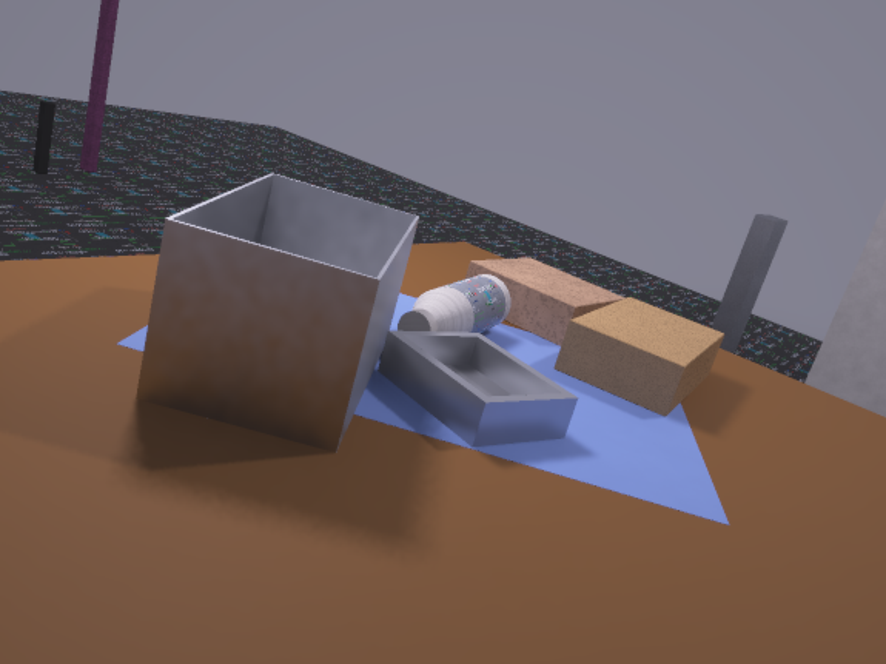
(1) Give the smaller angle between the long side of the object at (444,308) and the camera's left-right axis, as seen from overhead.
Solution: About 65°.
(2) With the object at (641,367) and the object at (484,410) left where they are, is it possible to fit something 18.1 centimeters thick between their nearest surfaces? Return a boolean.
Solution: False
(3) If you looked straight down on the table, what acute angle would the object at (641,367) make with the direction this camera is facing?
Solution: About 24°.
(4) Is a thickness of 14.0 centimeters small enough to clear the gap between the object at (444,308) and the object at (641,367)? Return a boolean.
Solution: False
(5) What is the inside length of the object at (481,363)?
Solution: About 10.5 centimeters.
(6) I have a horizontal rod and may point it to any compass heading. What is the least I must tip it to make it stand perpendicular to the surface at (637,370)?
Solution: About 0°.
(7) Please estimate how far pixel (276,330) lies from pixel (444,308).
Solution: About 24.2 centimeters.
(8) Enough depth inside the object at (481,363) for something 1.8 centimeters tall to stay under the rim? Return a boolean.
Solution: True
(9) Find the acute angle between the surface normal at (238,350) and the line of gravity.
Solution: About 90°.
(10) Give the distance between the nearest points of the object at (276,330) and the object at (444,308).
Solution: About 0.6 centimeters.
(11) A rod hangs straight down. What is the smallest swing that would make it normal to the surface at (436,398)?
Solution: About 90°.
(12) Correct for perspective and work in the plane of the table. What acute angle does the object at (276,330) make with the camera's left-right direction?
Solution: About 86°.
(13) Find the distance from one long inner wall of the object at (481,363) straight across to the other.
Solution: About 7.5 centimeters.
